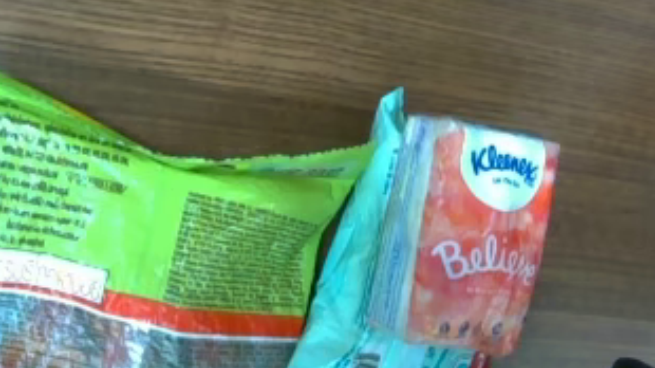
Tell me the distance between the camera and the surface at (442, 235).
About 22.2 cm.
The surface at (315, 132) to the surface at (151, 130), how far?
About 6.6 cm.
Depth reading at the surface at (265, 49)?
About 26.7 cm.
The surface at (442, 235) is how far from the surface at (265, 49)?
About 10.2 cm.
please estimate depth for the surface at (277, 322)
About 25.0 cm.
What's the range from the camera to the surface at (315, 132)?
About 27.7 cm.
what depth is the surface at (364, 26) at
About 28.1 cm.
